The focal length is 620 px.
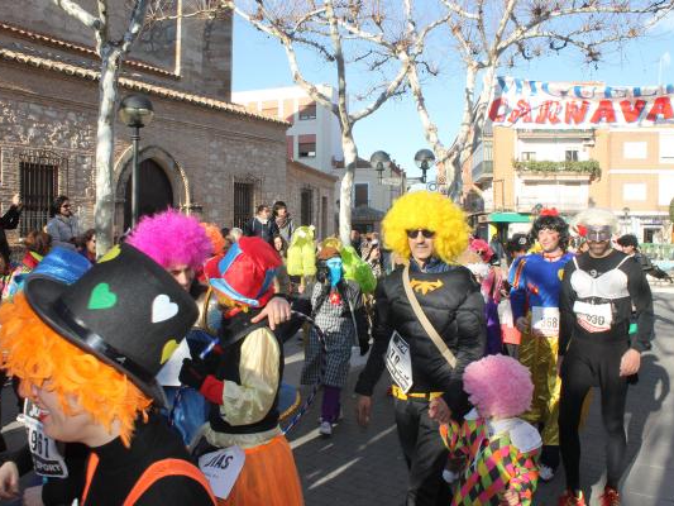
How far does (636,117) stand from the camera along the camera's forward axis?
12.0 metres

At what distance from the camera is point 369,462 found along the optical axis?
202 inches

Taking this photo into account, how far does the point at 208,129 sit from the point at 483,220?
71.2 feet

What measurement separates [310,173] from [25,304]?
81.8 feet

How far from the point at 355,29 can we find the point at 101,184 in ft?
21.8

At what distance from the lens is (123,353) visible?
1.45 metres

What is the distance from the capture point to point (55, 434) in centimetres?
149

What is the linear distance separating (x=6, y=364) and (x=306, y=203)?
82.0 feet

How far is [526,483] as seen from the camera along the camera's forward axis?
3.03m

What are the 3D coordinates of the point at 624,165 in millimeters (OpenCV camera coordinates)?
(25434, -7785, 54632)

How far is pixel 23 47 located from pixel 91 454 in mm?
15661

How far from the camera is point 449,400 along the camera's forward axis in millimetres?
3293

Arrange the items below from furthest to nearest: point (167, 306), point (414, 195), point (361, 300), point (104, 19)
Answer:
point (104, 19), point (361, 300), point (414, 195), point (167, 306)

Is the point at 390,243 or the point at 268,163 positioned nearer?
the point at 390,243

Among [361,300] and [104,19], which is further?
[104,19]

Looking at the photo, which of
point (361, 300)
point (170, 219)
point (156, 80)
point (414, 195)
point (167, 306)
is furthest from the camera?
point (156, 80)

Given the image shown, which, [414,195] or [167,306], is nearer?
[167,306]

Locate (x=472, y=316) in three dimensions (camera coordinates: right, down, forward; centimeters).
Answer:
(74, 35, 337)

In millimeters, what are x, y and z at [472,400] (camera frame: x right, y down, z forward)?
(710, 773, 3239)

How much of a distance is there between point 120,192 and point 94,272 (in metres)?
15.0

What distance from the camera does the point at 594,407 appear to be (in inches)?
274

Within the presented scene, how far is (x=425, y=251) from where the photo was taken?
12.2ft

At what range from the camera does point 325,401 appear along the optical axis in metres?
5.91
